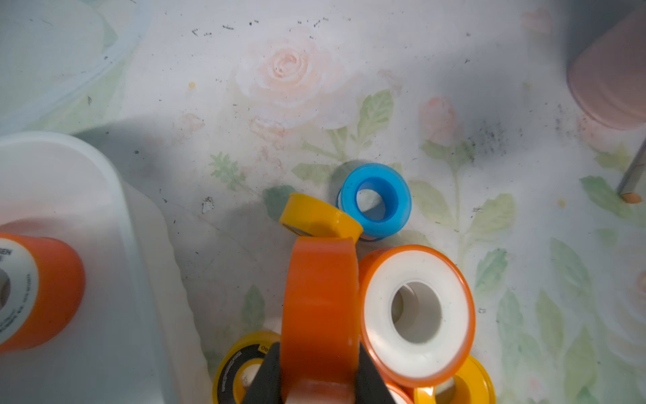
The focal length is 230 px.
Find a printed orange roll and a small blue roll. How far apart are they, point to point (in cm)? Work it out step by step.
Printed orange roll: at (319, 335), depth ≈ 7.0 cm
Small blue roll: at (375, 177), depth ≈ 17.4 cm
Difference in the image plane ≈ 7.6 cm
Depth difference = 17.4 − 7.0 = 10.4 cm
Straight-line distance = √(difference in the image plane² + depth difference²) = √(7.6² + 10.4²) = 12.9 cm
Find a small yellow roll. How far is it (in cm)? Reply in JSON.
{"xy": [310, 216], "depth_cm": 13.9}
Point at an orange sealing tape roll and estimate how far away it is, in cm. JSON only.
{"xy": [418, 312], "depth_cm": 14.6}
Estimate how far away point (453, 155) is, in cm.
20.5
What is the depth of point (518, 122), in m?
0.22
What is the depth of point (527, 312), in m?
0.18
